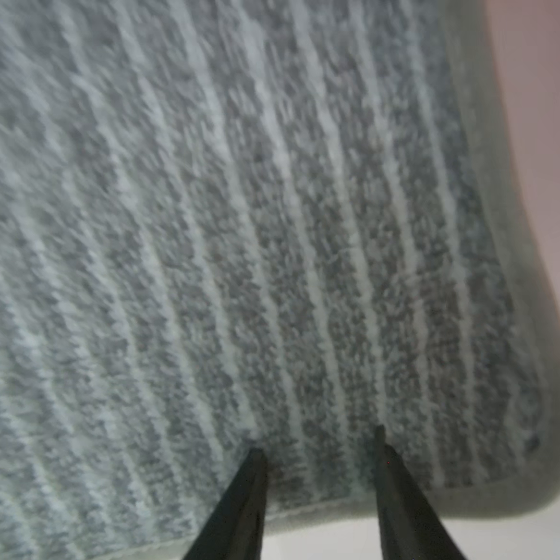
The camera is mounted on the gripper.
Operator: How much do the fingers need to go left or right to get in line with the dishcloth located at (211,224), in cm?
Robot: left: 2.9cm
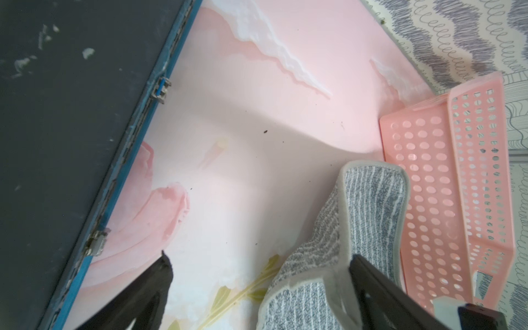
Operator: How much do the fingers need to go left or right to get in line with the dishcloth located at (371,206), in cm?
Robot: right: 14.0cm
